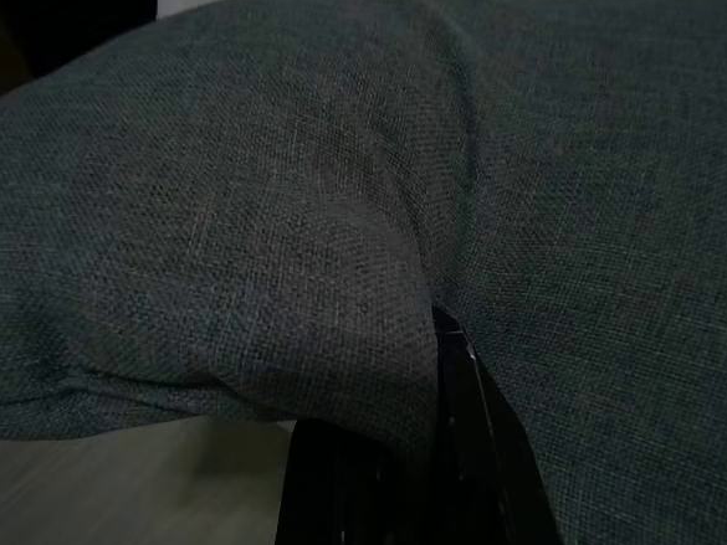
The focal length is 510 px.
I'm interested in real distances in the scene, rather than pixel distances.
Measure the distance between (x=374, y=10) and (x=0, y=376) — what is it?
10.1 centimetres

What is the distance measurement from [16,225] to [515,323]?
8.5 cm

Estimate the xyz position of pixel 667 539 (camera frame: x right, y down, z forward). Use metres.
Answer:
(0.047, 0.041, 0.078)

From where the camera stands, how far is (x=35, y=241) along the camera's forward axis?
0.219 feet

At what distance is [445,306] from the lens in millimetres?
102

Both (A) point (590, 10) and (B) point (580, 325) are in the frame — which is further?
(A) point (590, 10)

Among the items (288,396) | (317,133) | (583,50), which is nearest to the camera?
(288,396)

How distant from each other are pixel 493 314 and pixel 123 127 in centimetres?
7.4

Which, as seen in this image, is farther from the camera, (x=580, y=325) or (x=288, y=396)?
(x=580, y=325)

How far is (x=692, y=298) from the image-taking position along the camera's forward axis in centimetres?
9.3

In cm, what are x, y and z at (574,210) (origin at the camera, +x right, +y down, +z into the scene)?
(4.4, -1.3, 10.6)

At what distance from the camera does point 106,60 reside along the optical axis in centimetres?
9.0

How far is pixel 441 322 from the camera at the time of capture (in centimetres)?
7.7

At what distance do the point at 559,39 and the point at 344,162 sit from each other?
0.270ft

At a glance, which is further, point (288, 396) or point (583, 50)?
point (583, 50)

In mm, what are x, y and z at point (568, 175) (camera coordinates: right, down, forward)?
(45, -21, 110)

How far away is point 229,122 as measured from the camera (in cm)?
7.9

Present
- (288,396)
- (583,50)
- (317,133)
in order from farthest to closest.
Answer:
(583,50) → (317,133) → (288,396)

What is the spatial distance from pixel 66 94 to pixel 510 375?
92mm

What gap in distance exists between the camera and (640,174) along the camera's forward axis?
0.354ft

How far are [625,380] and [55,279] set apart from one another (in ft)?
0.299

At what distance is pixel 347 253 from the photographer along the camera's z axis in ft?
0.222

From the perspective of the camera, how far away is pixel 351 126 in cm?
9.1
